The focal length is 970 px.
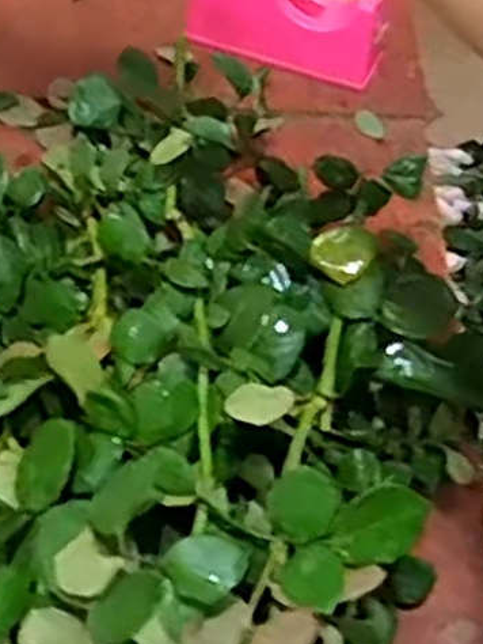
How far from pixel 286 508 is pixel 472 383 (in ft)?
0.54

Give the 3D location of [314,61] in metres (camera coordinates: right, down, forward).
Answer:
(0.074, -0.265, 0.969)

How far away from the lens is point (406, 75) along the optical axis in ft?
3.03

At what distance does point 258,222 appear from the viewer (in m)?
0.59

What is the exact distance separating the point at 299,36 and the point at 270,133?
11.2 centimetres

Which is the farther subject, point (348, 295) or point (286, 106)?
point (286, 106)

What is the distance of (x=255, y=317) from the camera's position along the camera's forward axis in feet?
1.90

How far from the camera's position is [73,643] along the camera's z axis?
500mm

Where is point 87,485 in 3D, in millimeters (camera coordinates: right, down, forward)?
(-83, 87, 542)

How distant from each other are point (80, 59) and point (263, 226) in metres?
0.60

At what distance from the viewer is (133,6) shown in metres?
1.09

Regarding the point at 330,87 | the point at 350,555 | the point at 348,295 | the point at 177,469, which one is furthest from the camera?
the point at 330,87

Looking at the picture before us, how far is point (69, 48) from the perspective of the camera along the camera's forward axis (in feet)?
3.57

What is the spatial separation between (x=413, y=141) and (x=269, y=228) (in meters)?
0.41

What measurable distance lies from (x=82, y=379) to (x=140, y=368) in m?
0.04

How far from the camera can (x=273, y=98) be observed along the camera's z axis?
97.8 centimetres

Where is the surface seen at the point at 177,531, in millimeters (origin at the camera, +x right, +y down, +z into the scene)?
(-37, 119, 579)

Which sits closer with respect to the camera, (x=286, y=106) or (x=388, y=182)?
(x=388, y=182)

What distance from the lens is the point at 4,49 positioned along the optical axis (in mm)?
1074

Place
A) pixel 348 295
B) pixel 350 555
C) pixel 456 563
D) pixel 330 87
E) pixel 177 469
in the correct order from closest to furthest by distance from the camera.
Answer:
1. pixel 350 555
2. pixel 177 469
3. pixel 348 295
4. pixel 456 563
5. pixel 330 87

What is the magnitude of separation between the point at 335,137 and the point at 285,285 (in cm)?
35.9

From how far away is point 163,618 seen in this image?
47.8cm
